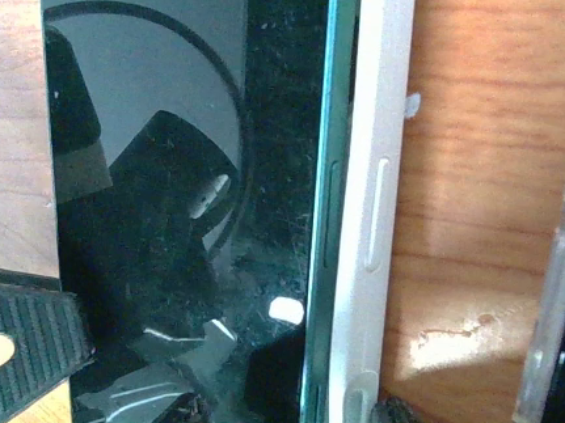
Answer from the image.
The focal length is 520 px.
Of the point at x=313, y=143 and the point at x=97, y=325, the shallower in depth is the point at x=313, y=143.
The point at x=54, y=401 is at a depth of 190 millimetres.
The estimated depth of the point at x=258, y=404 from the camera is 97 millimetres.
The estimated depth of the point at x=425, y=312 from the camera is 86 millimetres.
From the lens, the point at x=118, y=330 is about 118 millimetres away.
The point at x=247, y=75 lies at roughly 89 millimetres from the camera.
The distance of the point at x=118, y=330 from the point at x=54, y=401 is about 97 millimetres.
